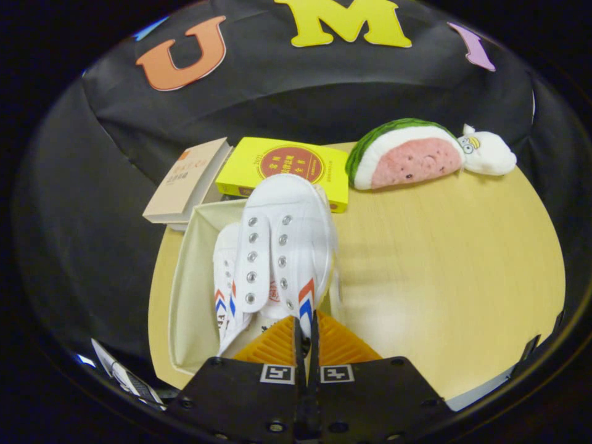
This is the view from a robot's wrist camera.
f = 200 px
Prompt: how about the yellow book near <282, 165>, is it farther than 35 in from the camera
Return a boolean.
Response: False

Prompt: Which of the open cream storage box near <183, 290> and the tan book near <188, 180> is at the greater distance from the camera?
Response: The tan book.

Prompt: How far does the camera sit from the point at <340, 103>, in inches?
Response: 18.5 in.

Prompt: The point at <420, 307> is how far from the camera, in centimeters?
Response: 25.5 cm.

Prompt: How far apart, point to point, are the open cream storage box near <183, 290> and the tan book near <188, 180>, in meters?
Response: 0.292 m.

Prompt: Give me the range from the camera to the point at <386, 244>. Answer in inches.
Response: 13.5 in.

